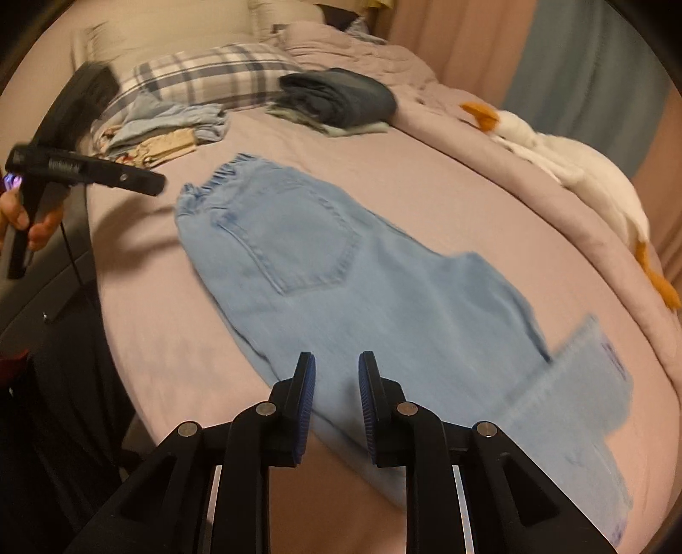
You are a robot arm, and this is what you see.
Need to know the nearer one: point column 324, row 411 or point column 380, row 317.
point column 324, row 411
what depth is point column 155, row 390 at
12.3 cm
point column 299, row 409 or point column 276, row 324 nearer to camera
point column 299, row 409
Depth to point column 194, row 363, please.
14.2 cm
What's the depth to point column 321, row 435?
13.1 cm
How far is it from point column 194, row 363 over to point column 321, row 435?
8.8 cm
